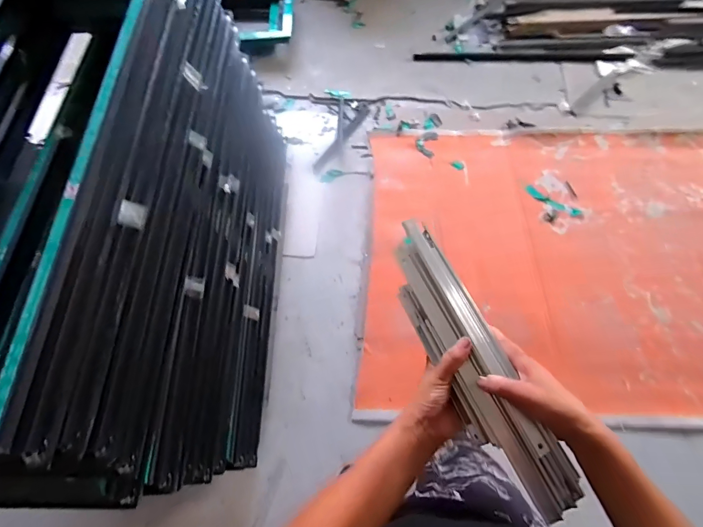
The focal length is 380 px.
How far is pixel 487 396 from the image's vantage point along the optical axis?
0.452 m

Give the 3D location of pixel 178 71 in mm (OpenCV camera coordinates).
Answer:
(-427, -478, 939)

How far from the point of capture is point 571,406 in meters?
0.409

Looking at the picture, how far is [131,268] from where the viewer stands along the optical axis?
75.5 centimetres

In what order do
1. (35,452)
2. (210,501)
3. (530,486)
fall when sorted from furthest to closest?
(210,501) > (35,452) > (530,486)

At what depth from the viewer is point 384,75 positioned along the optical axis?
2.244 metres

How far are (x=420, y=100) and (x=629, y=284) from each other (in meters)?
1.436

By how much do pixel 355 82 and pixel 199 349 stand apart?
5.973 ft

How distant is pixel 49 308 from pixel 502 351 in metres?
0.676

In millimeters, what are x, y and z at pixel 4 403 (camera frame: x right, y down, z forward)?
(-477, 191, 547)

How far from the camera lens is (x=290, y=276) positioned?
1.643 metres

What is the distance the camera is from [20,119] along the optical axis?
42.60 inches

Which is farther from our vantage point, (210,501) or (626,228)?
(626,228)

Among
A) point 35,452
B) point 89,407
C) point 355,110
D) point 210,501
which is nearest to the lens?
point 35,452

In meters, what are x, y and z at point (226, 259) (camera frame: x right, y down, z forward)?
(-0.394, -0.013, 1.219)

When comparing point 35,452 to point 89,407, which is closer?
point 35,452

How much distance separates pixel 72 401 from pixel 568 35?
2918mm

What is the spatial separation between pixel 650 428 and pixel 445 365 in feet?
4.535

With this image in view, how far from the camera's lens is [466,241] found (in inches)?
65.98

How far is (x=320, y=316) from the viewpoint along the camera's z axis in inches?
62.18

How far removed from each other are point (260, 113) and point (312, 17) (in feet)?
4.154

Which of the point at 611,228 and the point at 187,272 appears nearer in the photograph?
the point at 187,272

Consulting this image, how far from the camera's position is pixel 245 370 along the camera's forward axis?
51.53 inches
